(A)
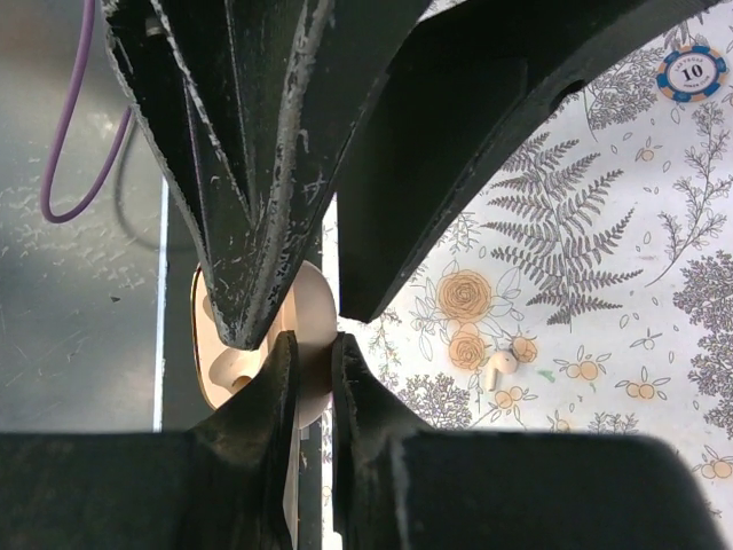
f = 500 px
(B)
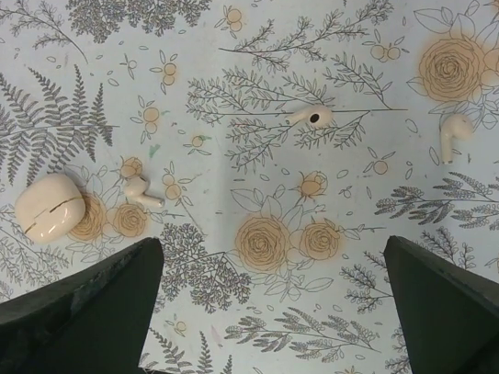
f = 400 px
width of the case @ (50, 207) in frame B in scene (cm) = 5.2
